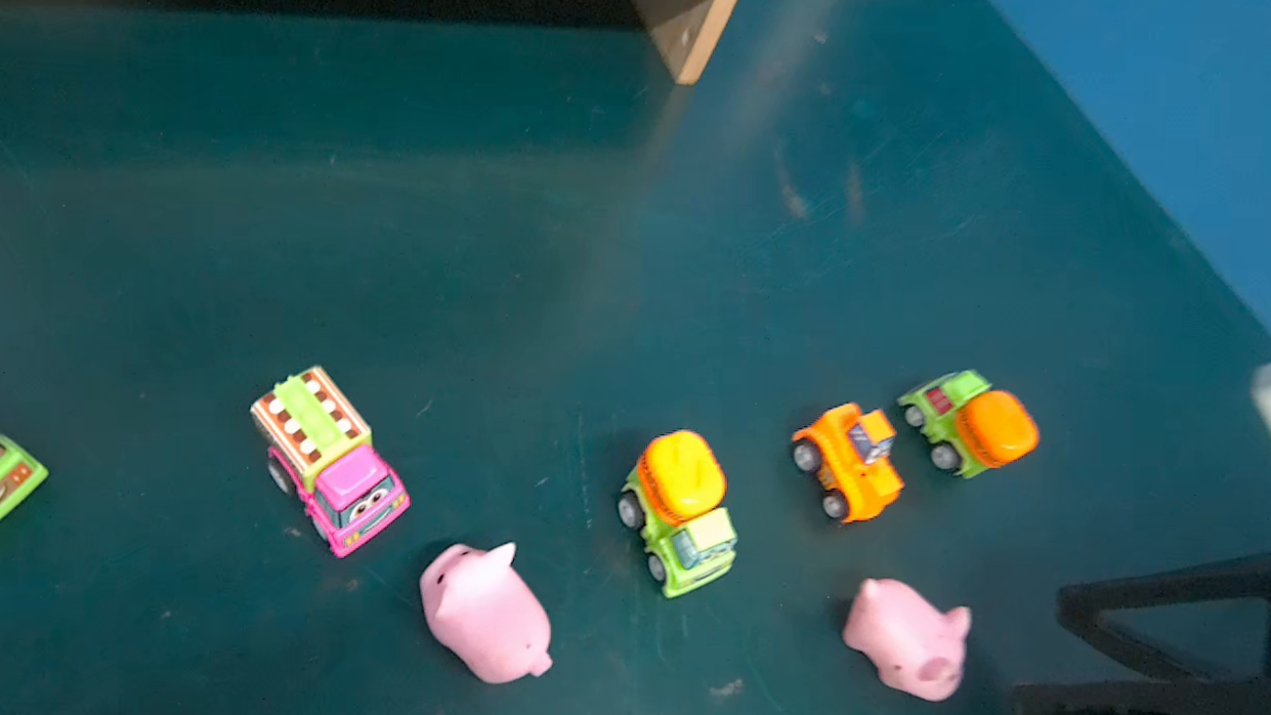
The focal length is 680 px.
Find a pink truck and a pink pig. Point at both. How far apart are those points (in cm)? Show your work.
Pink truck: at (326, 464), depth ≈ 21.3 cm
Pink pig: at (483, 613), depth ≈ 21.2 cm
Gap across the image ≈ 6.5 cm
Depth gap = 21.3 − 21.2 = 0.1 cm
Distance = √(gap across the image² + depth gap²) = √(6.5² + 0.1²) = 6.5 cm
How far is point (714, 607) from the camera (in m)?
0.27
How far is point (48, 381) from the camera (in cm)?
22.9
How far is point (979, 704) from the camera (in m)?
0.28
